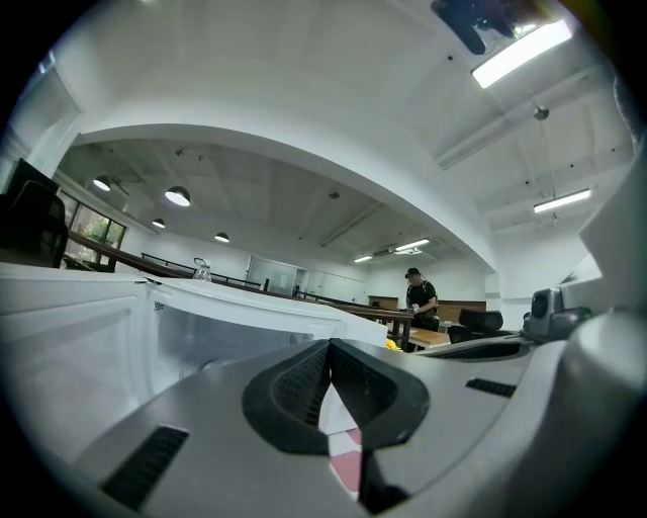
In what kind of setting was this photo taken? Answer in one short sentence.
It was taken indoors, in a large white-walled room with tables and ceiling lights.
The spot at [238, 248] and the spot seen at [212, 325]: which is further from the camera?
The spot at [238, 248]
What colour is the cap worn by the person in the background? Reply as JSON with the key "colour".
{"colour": "black"}
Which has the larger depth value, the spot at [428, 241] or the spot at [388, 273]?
The spot at [388, 273]
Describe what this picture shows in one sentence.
A fisheye view from a gripper with dark, textured fingers shows a white object with an open front nearby, and a person in dark clothes standing by tables in a bright white room.
